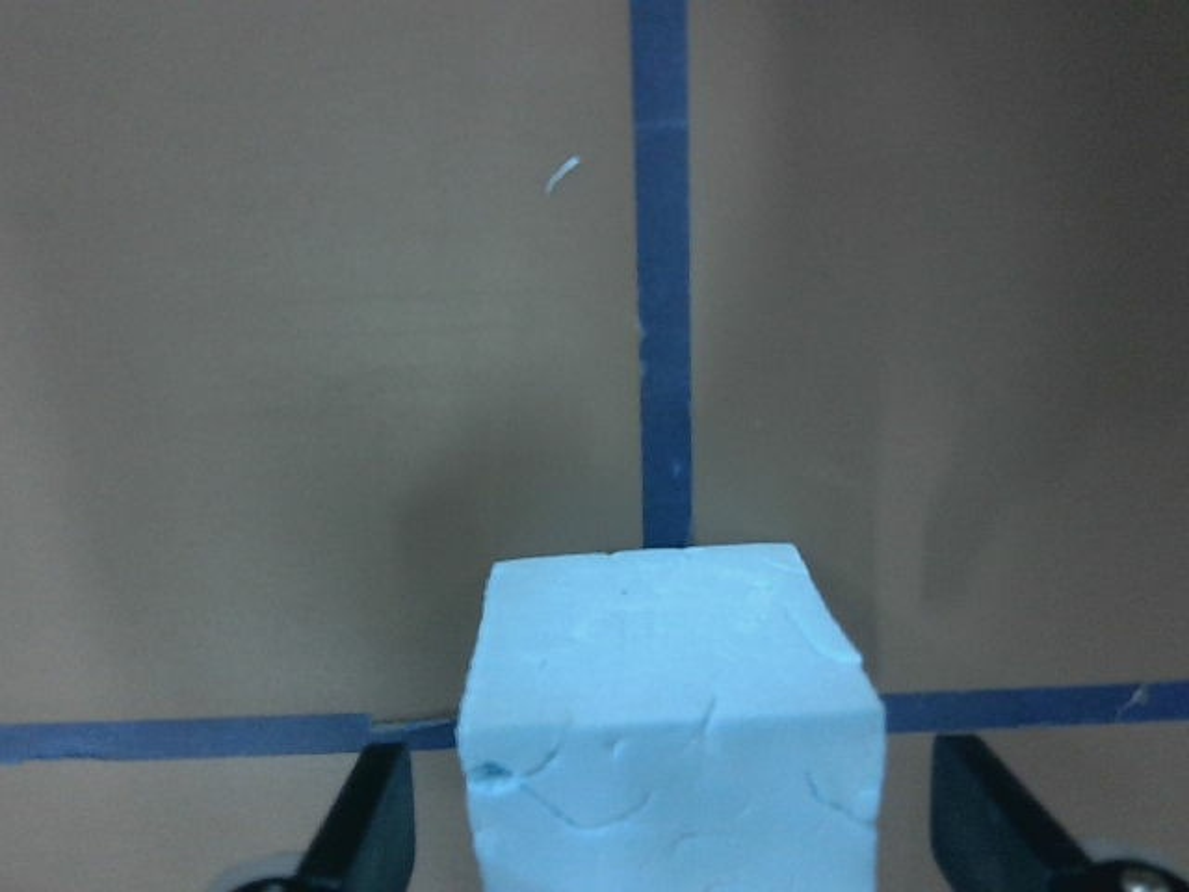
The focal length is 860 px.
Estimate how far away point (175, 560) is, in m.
0.17
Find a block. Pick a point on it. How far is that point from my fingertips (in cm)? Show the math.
Where the fingertips would meet: at (666, 758), depth: about 16.0 cm
Block: at (671, 723), depth: about 11.8 cm
Forward = object depth - fingertip depth = 11.8 - 16.0 = -4.2 cm
Right of the fingertips: about -0.3 cm
Down from the fingertips: about -2.0 cm
Total distance = sqrt(forward^2 + right^2 + down^2) = sqrt((-4.2)^2 + (-0.3)^2 + (-2.0)^2) = 4.7 cm
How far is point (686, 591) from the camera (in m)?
0.16
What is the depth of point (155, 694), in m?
0.18
